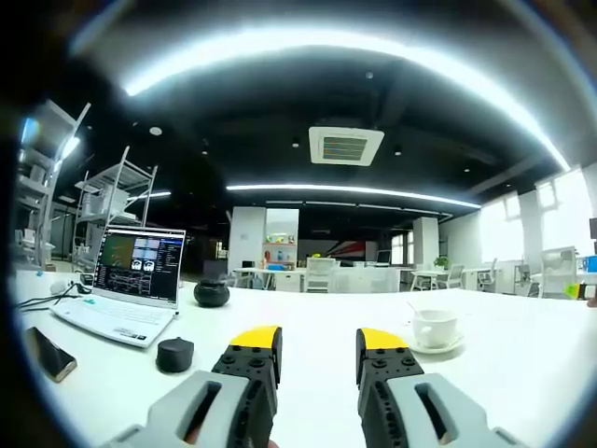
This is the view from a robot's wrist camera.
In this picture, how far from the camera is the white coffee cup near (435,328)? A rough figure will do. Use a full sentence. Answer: The distance between the lens and the white coffee cup near (435,328) is 11 inches.
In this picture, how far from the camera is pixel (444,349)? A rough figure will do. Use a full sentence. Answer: The distance between the lens and pixel (444,349) is 10 inches.
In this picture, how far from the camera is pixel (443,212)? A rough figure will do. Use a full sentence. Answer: The distance between the lens and pixel (443,212) is 206 inches.
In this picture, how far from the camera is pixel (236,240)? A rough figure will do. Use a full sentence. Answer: The distance between the lens and pixel (236,240) is 211 inches.
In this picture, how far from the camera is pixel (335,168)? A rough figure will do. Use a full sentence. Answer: The distance between the lens and pixel (335,168) is 130 inches.
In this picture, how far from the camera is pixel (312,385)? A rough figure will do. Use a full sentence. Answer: The distance between the lens and pixel (312,385) is 9 inches.
